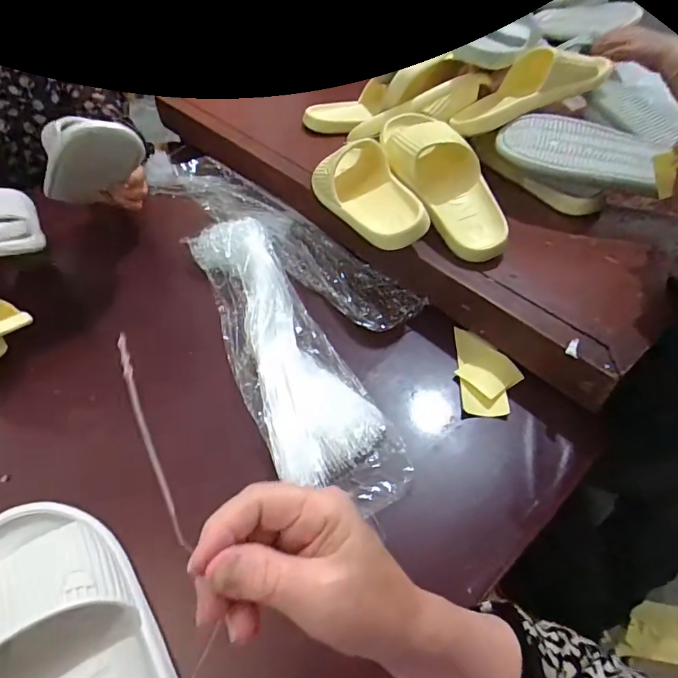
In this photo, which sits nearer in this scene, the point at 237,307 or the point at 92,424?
the point at 92,424

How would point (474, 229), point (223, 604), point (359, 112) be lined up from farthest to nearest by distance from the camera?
1. point (359, 112)
2. point (474, 229)
3. point (223, 604)

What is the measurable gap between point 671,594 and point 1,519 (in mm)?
1594

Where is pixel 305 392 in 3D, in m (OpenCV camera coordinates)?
(-0.037, 0.061, 0.532)

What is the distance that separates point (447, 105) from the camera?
2.417ft

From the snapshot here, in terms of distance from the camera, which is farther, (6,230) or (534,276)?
(534,276)

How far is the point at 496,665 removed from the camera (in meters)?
0.282

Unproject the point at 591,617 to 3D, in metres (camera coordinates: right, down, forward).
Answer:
(0.565, 0.623, 1.058)

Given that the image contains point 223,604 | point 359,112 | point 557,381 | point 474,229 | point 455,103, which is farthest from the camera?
point 359,112

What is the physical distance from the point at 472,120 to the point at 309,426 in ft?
1.738

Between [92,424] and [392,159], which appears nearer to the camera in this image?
[92,424]

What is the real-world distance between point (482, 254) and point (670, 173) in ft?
0.702

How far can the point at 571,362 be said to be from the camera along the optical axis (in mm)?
513

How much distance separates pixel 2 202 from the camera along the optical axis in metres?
0.569

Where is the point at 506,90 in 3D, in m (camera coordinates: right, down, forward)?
(0.255, -0.378, 0.720)

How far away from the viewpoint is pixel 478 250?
22.93 inches

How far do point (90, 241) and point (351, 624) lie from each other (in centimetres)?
73.3

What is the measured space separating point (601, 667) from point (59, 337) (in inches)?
30.69

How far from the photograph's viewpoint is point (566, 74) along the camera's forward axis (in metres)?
0.666

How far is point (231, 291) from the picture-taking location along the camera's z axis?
662 millimetres

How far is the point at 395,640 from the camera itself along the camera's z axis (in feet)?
0.775

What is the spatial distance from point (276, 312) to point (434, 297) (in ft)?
0.688

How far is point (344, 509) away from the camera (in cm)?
23.7
